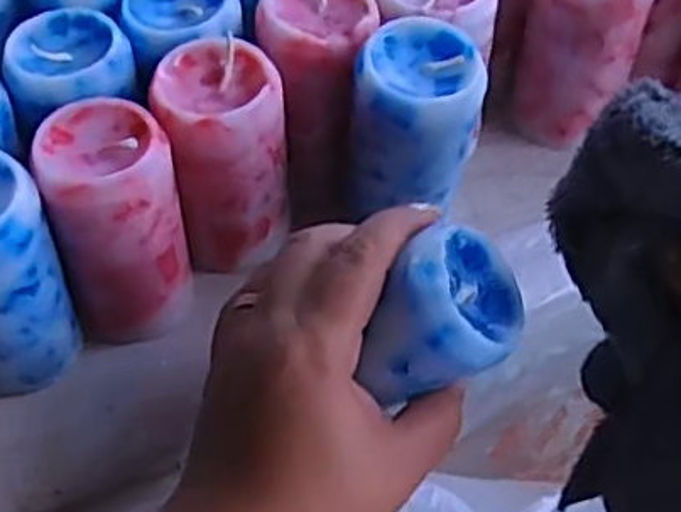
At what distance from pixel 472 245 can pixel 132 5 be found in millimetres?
179

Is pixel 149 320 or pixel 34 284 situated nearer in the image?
pixel 34 284

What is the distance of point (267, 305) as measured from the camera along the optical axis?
1.021ft

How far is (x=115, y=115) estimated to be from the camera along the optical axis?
0.354 metres

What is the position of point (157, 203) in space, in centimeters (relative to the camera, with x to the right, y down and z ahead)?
(-6.8, -2.0, 35.1)

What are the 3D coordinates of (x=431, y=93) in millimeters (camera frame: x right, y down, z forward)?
(35, -62, 366)

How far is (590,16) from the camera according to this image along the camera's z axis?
1.346ft

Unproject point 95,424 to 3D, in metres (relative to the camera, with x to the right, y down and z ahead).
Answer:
(-0.099, 0.068, 0.376)

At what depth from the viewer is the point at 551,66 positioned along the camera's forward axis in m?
0.437

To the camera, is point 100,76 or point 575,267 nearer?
point 575,267

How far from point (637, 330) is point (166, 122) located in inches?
7.21

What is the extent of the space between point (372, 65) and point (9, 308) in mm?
164

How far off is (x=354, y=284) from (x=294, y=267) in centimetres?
2.6

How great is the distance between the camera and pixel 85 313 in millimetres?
388

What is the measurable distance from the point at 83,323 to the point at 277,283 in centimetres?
11.7

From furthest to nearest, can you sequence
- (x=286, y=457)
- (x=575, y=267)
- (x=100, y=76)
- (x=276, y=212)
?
(x=276, y=212)
(x=100, y=76)
(x=575, y=267)
(x=286, y=457)

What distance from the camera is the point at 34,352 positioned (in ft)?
1.198

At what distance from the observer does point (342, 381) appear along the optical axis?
29.5 centimetres

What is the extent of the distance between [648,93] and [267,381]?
5.68 inches

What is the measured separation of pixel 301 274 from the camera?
31.6 cm

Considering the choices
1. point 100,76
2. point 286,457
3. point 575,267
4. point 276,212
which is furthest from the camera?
point 276,212

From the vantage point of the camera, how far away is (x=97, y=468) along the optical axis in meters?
0.366

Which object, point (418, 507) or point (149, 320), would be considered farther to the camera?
point (418, 507)
